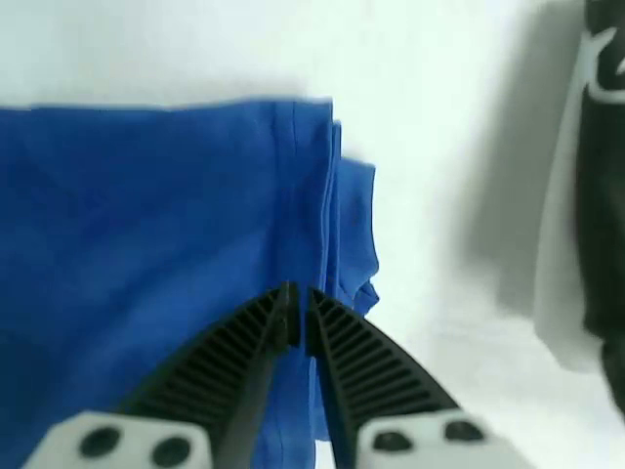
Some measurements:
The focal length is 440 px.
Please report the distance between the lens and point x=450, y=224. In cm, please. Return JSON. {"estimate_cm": 17.4}
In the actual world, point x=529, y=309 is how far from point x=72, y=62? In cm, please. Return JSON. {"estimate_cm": 20.5}
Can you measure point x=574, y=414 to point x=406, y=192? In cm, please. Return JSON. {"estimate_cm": 11.4}
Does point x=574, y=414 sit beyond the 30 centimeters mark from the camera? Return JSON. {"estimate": false}
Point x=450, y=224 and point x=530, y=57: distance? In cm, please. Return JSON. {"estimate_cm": 7.0}
